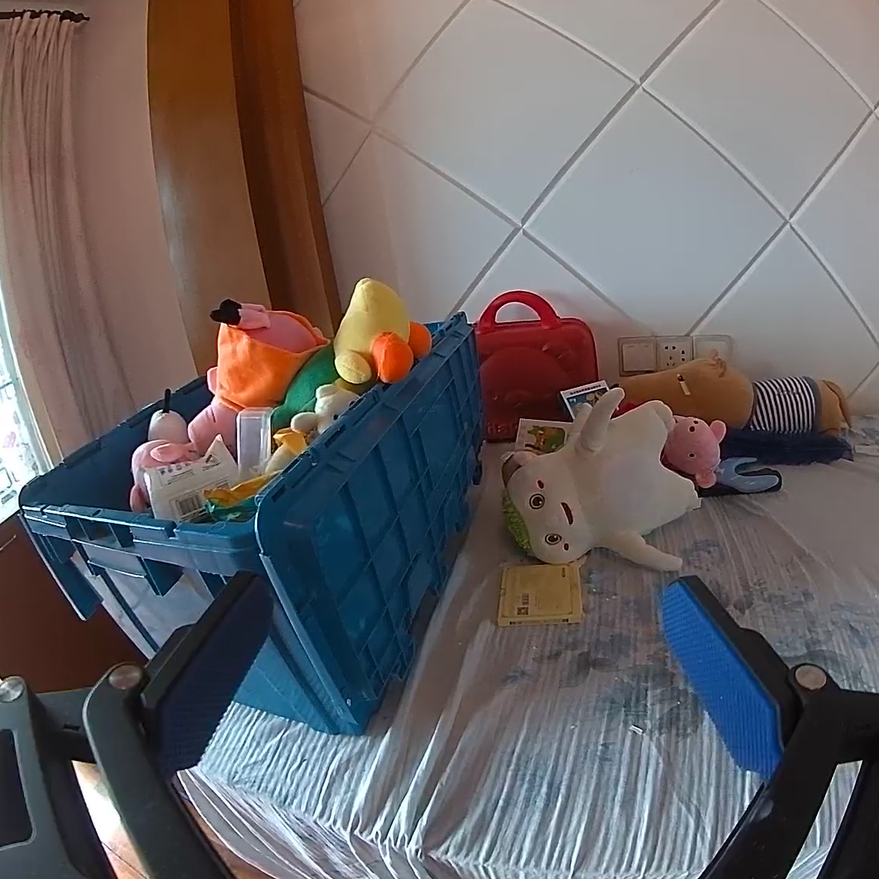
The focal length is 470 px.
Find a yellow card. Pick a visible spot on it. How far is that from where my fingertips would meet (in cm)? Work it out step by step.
Where the fingertips would meet: pixel (463, 563), depth: about 13.1 cm
Yellow card: pixel (539, 595), depth: about 56.4 cm
Forward = object depth - fingertip depth = 56.4 - 13.1 = 43.3 cm
Right of the fingertips: about 9.5 cm
Down from the fingertips: about 15.9 cm
Distance = sqrt(forward^2 + right^2 + down^2) = sqrt(43.3^2 + 9.5^2 + 15.9^2) = 47.1 cm
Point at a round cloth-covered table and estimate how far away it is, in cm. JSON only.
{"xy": [618, 749], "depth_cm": 35.7}
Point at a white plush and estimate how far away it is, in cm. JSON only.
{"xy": [607, 494], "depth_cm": 56.6}
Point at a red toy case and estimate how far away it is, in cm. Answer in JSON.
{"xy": [536, 371], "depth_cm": 88.4}
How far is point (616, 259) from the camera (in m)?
0.905
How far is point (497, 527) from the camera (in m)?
0.714
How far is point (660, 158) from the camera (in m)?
0.783
